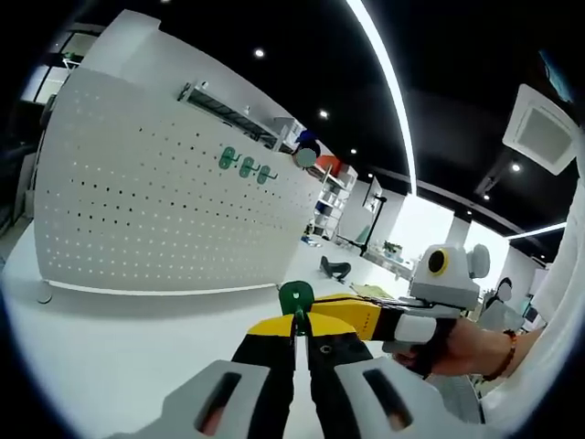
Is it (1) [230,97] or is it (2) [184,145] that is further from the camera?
(1) [230,97]

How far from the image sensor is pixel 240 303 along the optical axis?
0.452 meters

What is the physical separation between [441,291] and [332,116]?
4.026 meters

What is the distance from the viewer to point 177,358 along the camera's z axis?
8.11 inches

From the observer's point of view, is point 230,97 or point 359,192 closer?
point 230,97

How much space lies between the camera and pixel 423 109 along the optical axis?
1.941 meters

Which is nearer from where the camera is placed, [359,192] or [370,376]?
[370,376]

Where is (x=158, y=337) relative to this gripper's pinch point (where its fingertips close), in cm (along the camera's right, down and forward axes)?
(-23.3, 14.2, 9.9)

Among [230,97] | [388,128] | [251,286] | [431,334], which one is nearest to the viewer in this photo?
[431,334]

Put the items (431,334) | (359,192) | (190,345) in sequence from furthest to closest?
1. (359,192)
2. (190,345)
3. (431,334)

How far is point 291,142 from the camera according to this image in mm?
2981

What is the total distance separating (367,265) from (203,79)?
10.133ft

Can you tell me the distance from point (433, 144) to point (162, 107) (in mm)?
3765

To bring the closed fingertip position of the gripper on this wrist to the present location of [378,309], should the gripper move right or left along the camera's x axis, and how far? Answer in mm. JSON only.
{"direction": "right", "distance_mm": 58}

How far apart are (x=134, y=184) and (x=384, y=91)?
296.5 centimetres

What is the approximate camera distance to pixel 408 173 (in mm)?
4335

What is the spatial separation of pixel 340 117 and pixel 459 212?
13.847 feet

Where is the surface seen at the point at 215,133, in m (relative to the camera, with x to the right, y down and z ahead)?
(-0.148, -0.163, 0.302)

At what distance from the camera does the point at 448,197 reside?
12.917 feet

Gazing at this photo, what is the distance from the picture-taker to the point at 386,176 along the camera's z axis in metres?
5.161

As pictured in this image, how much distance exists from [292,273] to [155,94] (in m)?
0.767

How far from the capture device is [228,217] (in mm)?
400

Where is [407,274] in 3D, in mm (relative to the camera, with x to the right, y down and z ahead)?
(1955, 900, 2949)

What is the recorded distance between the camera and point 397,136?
10.118 ft

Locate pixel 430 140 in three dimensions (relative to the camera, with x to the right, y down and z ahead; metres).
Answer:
(2.328, -1.462, 2.558)

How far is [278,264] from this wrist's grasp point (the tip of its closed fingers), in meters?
0.489

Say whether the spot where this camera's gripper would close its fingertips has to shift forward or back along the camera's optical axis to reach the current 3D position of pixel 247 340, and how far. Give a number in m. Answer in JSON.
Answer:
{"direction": "back", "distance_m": 0.049}
